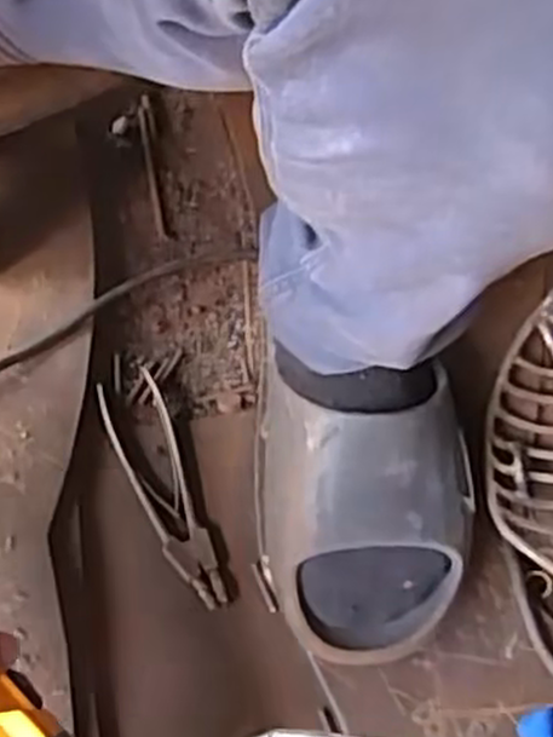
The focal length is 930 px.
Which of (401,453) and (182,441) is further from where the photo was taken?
(182,441)

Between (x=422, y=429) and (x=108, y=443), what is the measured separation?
19.6 centimetres

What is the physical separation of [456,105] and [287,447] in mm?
322

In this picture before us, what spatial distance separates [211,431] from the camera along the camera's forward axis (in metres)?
0.600

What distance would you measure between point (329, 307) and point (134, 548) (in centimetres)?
20.3

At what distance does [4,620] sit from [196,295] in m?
0.269

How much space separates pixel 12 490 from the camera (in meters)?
0.544

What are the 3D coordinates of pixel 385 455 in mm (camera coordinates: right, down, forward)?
(57, 49, 512)

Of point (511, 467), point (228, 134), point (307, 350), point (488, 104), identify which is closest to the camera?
point (488, 104)

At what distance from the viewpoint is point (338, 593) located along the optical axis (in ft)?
1.630

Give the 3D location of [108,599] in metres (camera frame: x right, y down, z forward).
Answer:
(-0.099, 0.136, 0.525)

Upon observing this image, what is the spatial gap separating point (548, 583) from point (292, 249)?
254mm

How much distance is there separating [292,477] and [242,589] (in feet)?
0.265

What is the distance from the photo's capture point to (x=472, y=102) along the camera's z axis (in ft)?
0.691

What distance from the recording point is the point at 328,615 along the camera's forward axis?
49.4 cm

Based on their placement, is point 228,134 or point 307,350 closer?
point 307,350

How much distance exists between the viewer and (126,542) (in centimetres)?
54.7

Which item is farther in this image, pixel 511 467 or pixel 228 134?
pixel 228 134

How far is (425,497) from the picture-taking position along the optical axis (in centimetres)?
51.2

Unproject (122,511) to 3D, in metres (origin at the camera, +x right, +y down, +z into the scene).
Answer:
(-0.095, 0.089, 0.559)

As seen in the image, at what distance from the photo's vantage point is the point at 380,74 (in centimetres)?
22.2

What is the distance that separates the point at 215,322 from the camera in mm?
651

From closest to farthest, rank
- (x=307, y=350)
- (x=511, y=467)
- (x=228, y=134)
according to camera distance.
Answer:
1. (x=307, y=350)
2. (x=511, y=467)
3. (x=228, y=134)
